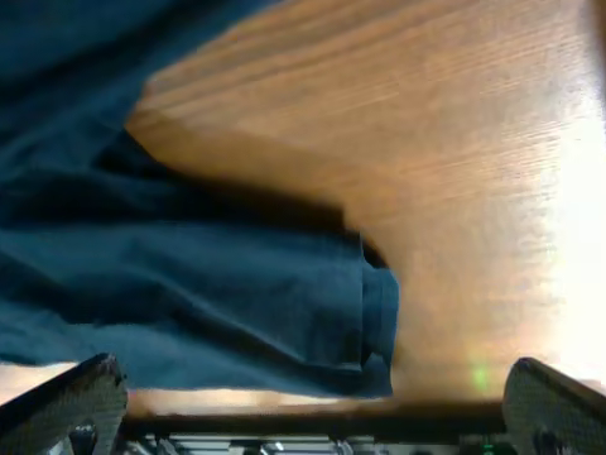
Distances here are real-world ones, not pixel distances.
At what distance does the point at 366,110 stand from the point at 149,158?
0.150 meters

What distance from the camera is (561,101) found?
196mm

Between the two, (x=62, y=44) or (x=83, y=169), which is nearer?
(x=62, y=44)

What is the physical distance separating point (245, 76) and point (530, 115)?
0.499 feet

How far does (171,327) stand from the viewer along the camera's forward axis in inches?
13.01

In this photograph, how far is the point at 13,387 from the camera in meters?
0.564

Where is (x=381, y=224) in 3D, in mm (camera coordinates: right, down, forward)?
(51, -2, 264)

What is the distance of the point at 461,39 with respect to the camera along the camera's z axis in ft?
0.628

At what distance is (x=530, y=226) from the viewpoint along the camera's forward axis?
9.39 inches

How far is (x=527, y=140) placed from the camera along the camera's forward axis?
0.211 metres

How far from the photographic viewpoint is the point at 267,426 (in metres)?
0.449

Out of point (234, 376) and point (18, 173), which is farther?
point (234, 376)

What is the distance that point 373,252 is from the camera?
0.916 feet

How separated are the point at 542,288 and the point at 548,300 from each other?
1.1cm

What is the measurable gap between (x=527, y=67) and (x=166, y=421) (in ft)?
1.753

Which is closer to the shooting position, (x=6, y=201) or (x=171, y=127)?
(x=171, y=127)

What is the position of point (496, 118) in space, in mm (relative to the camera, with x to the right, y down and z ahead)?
(100, -57, 208)

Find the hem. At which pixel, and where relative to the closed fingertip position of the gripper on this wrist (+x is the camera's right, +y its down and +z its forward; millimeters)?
[375, 315], offset (50, 29, 200)
